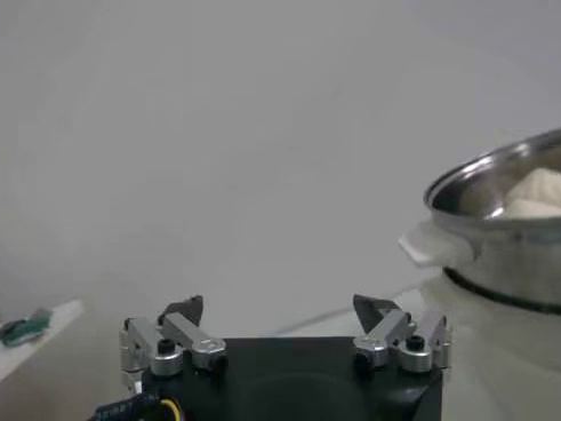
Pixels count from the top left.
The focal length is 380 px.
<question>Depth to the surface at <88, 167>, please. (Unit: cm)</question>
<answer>61.0 cm.</answer>
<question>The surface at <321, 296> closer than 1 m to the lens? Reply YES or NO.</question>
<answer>YES.</answer>
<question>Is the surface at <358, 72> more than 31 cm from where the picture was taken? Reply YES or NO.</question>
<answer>YES.</answer>
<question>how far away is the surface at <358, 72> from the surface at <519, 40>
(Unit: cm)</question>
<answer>25.6 cm.</answer>
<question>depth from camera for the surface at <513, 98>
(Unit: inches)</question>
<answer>24.8 in.</answer>
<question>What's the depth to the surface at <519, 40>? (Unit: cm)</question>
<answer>61.1 cm.</answer>
